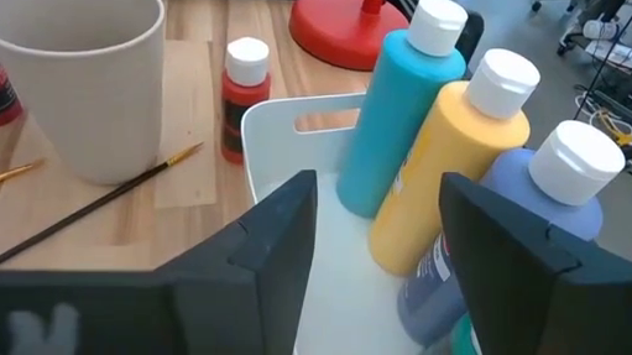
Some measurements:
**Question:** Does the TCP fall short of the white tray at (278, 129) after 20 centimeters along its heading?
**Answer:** no

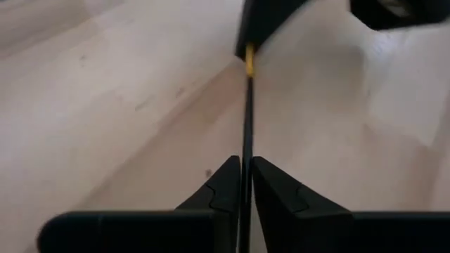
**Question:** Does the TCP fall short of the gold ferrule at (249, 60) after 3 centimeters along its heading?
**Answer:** yes

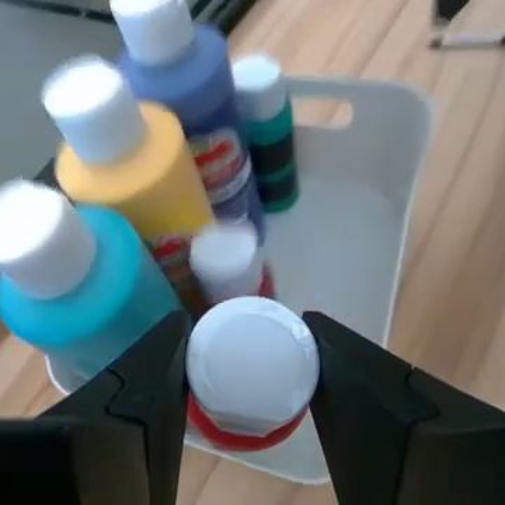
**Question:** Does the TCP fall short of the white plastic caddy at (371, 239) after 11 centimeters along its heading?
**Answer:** yes

